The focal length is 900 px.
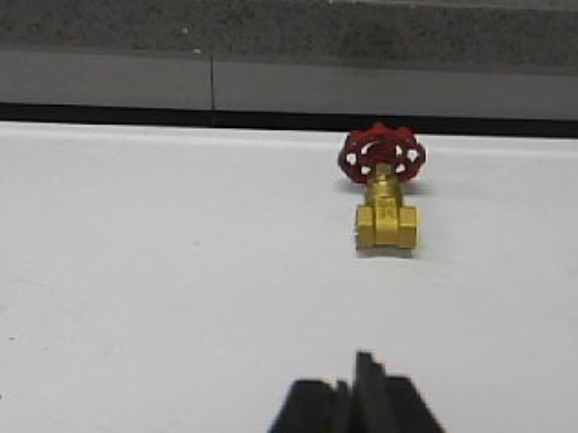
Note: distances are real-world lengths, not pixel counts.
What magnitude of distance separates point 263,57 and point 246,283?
156mm

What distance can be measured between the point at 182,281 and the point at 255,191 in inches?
3.43

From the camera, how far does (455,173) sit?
565 millimetres

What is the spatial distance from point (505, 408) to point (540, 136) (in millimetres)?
241

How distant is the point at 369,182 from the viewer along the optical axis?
524 mm

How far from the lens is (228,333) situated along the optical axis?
45.8 cm

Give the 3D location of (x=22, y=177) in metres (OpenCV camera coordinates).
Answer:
(-0.160, -0.024, 0.557)

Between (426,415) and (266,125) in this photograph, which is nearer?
(426,415)

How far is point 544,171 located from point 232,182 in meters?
0.20

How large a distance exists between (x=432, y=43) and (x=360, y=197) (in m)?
0.10

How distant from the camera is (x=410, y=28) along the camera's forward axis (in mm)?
543

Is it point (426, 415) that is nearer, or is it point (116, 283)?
point (426, 415)

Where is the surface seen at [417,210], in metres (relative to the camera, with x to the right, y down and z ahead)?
(0.077, -0.004, 0.538)

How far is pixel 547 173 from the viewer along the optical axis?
1.853ft

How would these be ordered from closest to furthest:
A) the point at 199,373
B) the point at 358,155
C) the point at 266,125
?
1. the point at 199,373
2. the point at 358,155
3. the point at 266,125

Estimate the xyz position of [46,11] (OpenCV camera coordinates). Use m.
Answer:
(-0.143, -0.121, 0.550)

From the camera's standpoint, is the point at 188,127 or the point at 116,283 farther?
the point at 188,127

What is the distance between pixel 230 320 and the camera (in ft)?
1.53

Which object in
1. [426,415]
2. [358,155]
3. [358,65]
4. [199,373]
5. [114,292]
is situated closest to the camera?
[426,415]

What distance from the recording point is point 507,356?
44.6 cm

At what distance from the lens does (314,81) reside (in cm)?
58.3

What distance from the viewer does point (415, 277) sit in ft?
1.61

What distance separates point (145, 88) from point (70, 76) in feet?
0.15
